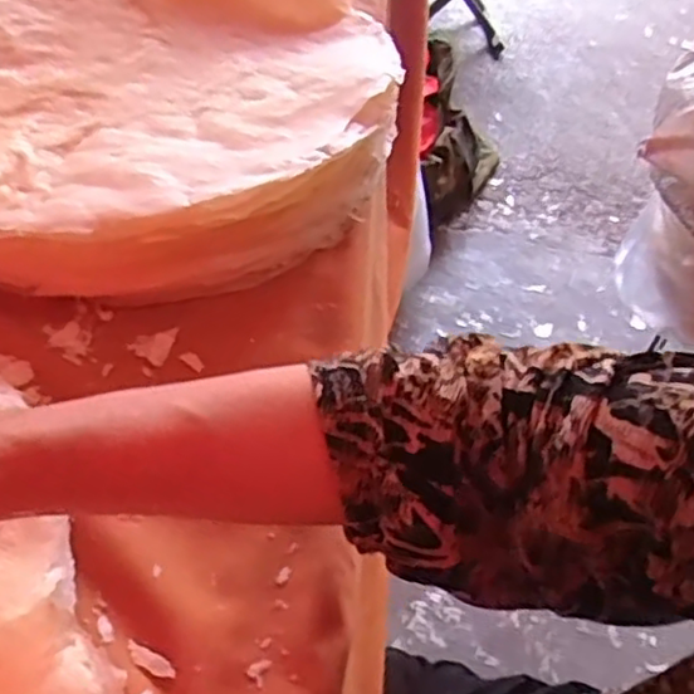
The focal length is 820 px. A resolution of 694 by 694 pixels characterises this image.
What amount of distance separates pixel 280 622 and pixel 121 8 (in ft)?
1.53

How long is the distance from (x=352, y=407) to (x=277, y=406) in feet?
0.10

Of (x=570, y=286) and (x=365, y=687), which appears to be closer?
(x=365, y=687)

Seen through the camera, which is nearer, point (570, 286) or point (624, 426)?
point (624, 426)

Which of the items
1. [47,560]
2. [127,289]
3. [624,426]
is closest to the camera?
[624,426]

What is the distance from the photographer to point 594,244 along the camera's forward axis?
6.252ft

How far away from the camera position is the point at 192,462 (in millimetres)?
304

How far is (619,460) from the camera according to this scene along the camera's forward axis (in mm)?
287

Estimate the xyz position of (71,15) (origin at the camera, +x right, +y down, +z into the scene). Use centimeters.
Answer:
(-20.6, -24.8, 59.5)

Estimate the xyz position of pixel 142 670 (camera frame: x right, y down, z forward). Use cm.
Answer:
(-8.8, 13.9, 36.0)

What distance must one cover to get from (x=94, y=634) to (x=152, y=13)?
1.498 ft

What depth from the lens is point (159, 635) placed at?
0.37 m

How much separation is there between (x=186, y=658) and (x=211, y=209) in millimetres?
235

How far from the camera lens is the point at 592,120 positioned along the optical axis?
2.32 metres

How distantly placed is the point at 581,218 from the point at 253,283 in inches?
63.10

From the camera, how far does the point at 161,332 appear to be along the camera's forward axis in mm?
477

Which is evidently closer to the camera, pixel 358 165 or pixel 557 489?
pixel 557 489

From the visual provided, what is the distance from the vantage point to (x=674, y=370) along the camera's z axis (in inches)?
11.97

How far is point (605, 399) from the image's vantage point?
0.979 ft

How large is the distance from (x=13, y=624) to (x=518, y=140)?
205.0 centimetres

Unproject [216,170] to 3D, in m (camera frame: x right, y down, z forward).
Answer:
(-0.078, -0.106, 0.483)

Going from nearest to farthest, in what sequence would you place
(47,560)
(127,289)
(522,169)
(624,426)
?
(624,426) < (47,560) < (127,289) < (522,169)

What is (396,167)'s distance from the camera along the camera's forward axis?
0.93m
